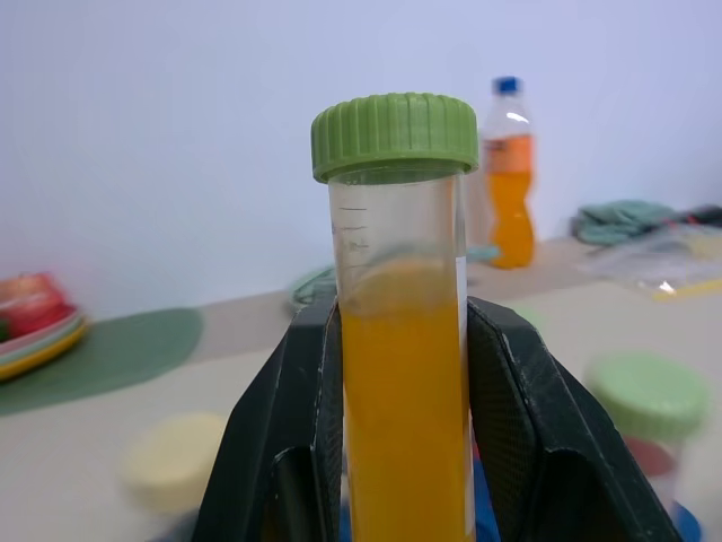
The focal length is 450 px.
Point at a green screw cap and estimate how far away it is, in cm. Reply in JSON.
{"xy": [369, 130], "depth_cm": 7.9}
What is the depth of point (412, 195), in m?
0.083
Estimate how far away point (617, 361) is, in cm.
15.2
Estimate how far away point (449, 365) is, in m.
0.090
